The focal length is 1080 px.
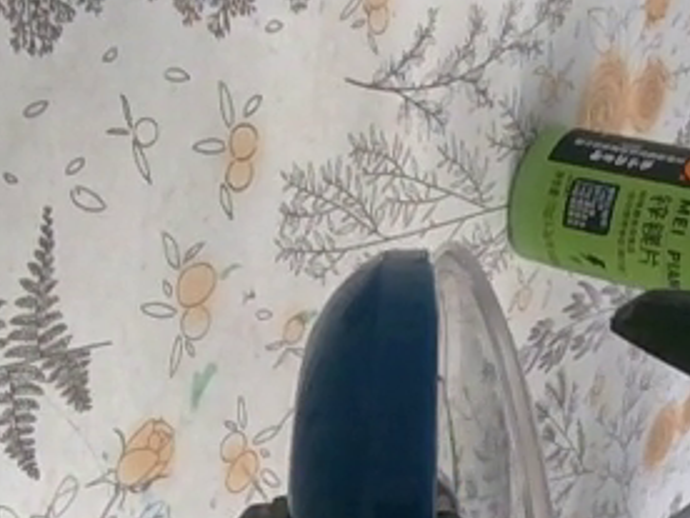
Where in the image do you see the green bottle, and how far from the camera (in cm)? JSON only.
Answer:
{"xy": [688, 218], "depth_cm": 34.0}

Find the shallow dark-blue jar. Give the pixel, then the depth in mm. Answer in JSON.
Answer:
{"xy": [368, 454], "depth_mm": 119}

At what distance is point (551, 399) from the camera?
44.8 centimetres

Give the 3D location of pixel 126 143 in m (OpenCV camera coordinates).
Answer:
(-0.048, -0.024, 0.241)

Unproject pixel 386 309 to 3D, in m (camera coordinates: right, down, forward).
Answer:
(0.005, 0.006, 0.131)

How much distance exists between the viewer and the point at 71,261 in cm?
23.6

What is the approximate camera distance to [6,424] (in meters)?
0.23

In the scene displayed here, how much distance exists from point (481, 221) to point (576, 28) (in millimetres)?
79

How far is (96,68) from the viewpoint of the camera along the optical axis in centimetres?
23.1

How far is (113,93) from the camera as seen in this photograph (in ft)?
0.78

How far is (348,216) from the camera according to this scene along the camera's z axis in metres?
0.31

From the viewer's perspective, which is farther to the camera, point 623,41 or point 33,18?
point 623,41

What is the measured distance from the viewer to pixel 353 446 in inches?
4.73

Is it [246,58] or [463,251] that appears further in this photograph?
[463,251]

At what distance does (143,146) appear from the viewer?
0.25 meters

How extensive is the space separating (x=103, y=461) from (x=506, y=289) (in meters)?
0.19

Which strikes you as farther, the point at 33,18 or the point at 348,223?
the point at 348,223

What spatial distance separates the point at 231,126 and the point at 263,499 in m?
0.11

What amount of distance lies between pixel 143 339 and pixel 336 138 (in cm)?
8.0
